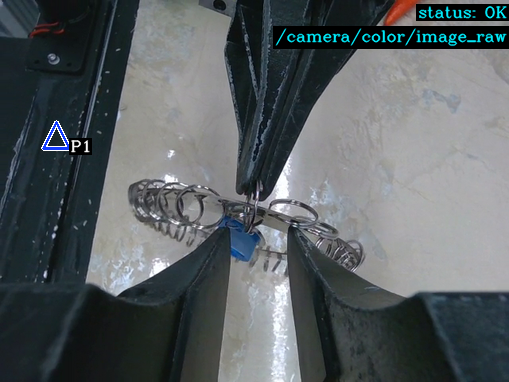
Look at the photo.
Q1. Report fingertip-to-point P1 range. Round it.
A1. 0.35 m

